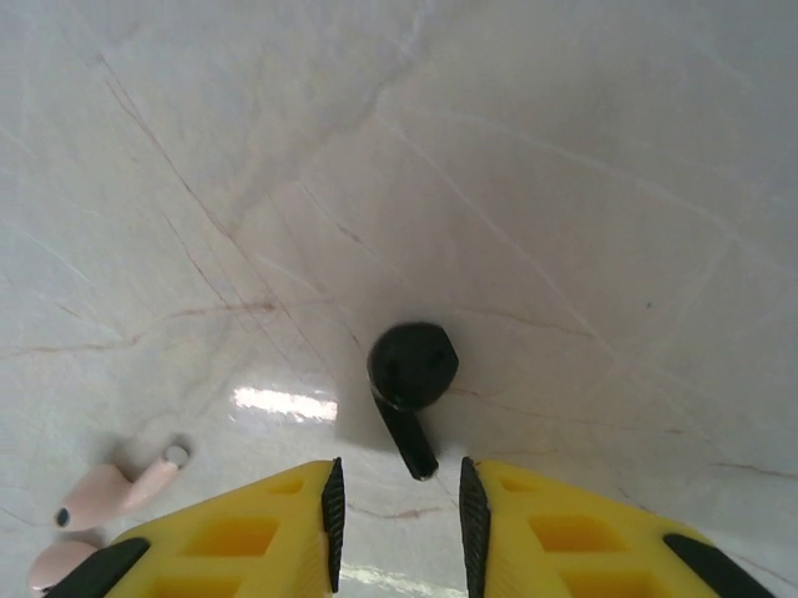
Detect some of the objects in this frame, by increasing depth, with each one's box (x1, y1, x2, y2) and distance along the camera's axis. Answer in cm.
1. black wireless earbud: [368, 323, 459, 480]; 8.9 cm
2. pink wireless earbud: [55, 446, 188, 532]; 11.5 cm
3. pink wireless earbud: [27, 541, 97, 598]; 12.6 cm

